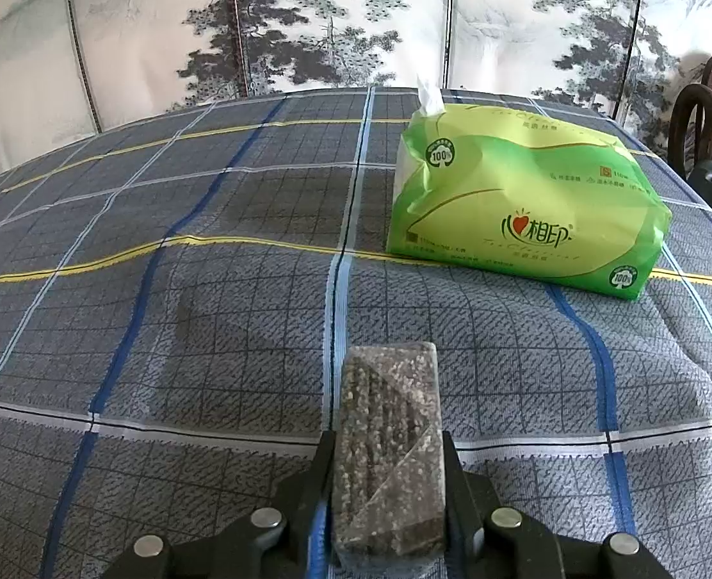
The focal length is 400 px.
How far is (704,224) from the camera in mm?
232

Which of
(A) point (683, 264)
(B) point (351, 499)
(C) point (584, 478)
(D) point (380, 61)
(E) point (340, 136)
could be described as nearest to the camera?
(B) point (351, 499)

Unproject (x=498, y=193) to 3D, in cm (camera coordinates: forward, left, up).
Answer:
(15.8, -6.0, 4.2)

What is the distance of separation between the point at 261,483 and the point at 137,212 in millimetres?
230

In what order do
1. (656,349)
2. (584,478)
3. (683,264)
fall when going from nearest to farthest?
(584,478)
(656,349)
(683,264)

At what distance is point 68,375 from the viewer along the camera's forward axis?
152 mm

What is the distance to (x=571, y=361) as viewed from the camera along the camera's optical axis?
0.14m

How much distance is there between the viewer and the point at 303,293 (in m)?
0.18

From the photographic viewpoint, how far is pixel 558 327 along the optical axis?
6.11 inches

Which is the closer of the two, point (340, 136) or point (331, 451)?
point (331, 451)

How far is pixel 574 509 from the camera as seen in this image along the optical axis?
0.10 meters

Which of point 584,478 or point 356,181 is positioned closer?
point 584,478

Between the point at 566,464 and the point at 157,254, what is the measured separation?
0.754 ft

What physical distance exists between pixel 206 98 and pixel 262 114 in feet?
2.07

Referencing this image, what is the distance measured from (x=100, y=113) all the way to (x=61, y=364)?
43.18 inches

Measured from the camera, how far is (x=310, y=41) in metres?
0.80

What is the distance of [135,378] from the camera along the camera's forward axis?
14.9cm

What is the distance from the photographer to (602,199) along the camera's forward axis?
0.15 m

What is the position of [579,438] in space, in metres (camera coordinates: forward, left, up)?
(0.118, -0.080, -0.052)

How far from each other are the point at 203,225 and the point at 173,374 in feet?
0.37

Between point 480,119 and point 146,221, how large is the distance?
0.22 meters

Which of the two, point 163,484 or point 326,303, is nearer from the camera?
point 163,484

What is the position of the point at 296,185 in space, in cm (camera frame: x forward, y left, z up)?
(26.1, 4.1, 7.1)
